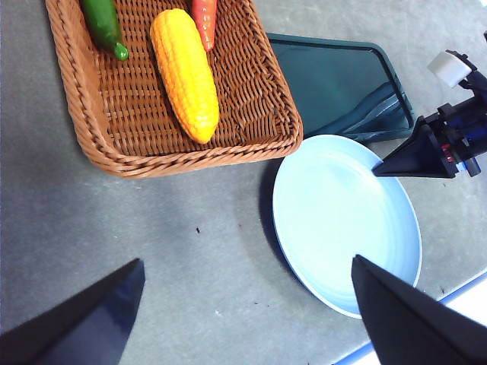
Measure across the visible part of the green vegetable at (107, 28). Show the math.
Physical size ≈ 2.7 cm
Edge pixels: (90, 33), (120, 25)
Size in pixels = √((120 - 90)² + (33 - 25)²) = 31 px
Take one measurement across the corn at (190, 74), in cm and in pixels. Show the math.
Physical size ≈ 4.5 cm
Edge pixels: (164, 84), (210, 68)
Size in pixels = √((210 - 164)² + (84 - 68)²) = 49 px
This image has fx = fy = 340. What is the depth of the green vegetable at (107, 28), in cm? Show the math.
Distance from the camera = focal length · physical size / size in pixels = 340 · 2.7 / 31 = 29.6 cm
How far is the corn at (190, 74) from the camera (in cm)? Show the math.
Distance from the camera = focal length · physical size / size in pixels = 340 · 4.5 / 49 = 31.2 cm
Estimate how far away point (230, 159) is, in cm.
28.9
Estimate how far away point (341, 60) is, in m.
0.515
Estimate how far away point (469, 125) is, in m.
0.350
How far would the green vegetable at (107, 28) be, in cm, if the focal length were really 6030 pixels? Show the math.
Distance from the camera = focal length · physical size / size in pixels = 6030 · 2.7 / 31 = 525.2 cm
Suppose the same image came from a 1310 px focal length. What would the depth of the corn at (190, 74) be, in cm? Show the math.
Distance from the camera = focal length · physical size / size in pixels = 1310 · 4.5 / 49 = 120.3 cm
